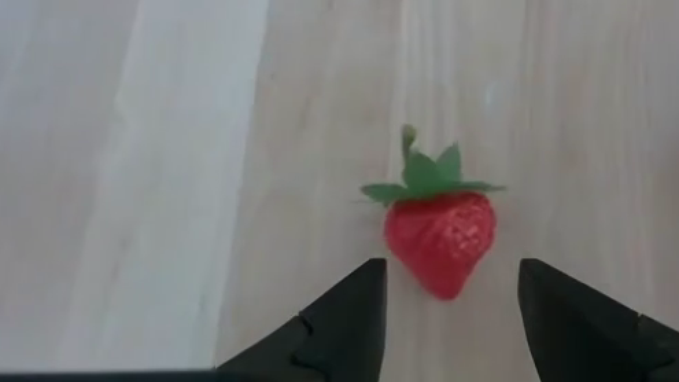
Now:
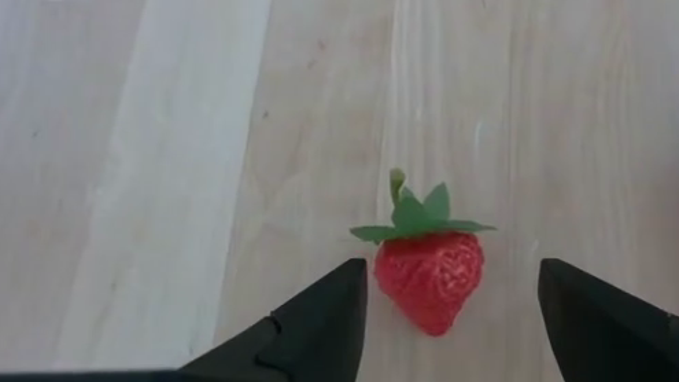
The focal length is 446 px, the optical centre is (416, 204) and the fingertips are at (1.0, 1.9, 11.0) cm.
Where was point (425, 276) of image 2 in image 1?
[437, 238]
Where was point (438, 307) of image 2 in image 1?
[449, 269]
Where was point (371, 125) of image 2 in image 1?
[381, 86]
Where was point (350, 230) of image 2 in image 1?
[360, 188]
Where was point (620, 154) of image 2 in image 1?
[637, 115]
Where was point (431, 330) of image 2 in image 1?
[441, 293]
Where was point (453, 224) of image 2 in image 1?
[465, 185]
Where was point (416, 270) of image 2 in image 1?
[427, 231]
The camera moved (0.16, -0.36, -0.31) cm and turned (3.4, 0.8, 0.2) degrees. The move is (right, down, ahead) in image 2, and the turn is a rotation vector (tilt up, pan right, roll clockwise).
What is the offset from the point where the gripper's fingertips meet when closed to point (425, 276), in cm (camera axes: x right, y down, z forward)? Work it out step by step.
In image 1: (437, 238)
Lens distortion: small
Corrected for the turn = (437, 238) rotated by (-3.4, -0.8, -0.2) degrees = (431, 265)
Shift in y = 265 - 276 = -11 px
Pixels from centre = 265 - 204 = 61 px
Depth = (focal length * move down - pixels from centre * move ahead) / shift = (446 * (-0.36) - 61 * (-0.31)) / (-11) = (-160.56 - (-18.91)) / (-11) = -141.65 / (-11) = 12.9 cm
Right of the camera = (x - centre x) * depth / focal length = (425 - 416) * 12.9 / 446 = 0.3 cm
Down from the camera = (y - centre y) * depth / focal length = (276 - 204) * 12.9 / 446 = 2.1 cm
From the fingertips = (right, down, depth) - fingertips = (0.3, 2.1, 12.9) - (1.0, 1.9, 11.0) = (-0.7, 0.2, 1.9) cm
Between the fingers? no
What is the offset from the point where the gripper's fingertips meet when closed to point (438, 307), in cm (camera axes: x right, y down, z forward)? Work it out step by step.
In image 1: (449, 269)
Lens distortion: small
Corrected for the turn = (449, 269) rotated by (-3.4, -0.8, -0.2) degrees = (443, 296)
Shift in y = 296 - 307 = -11 px
Pixels from centre = 296 - 204 = 92 px
Depth = (focal length * move down - pixels from centre * move ahead) / shift = (446 * (-0.36) - 92 * (-0.31)) / (-11) = (-160.56 - (-28.52)) / (-11) = -132.04 / (-11) = 12.0 cm
Right of the camera = (x - centre x) * depth / focal length = (438 - 416) * 12.0 / 446 = 0.6 cm
Down from the camera = (y - centre y) * depth / focal length = (307 - 204) * 12.0 / 446 = 2.8 cm
From the fingertips = (right, down, depth) - fingertips = (0.6, 2.8, 12.0) - (1.0, 1.9, 11.0) = (-0.4, 0.9, 1.0) cm
Between the fingers? maybe
